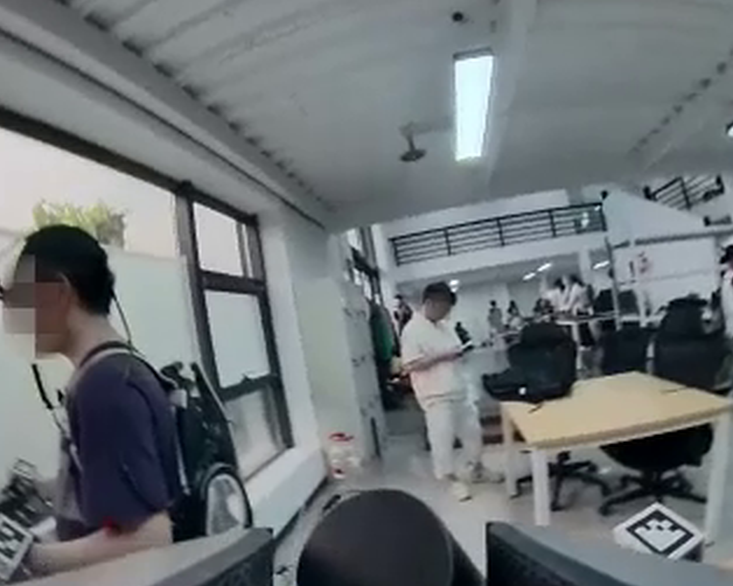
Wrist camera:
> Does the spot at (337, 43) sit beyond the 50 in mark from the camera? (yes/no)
Yes
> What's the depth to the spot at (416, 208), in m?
4.240 m from the camera.
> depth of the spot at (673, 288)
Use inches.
Estimated at 124.7 in.
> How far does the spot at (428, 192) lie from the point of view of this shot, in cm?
Maybe 420.6 cm.
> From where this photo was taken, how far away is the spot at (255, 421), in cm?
Maybe 279.4 cm.
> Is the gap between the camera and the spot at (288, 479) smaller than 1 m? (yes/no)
No
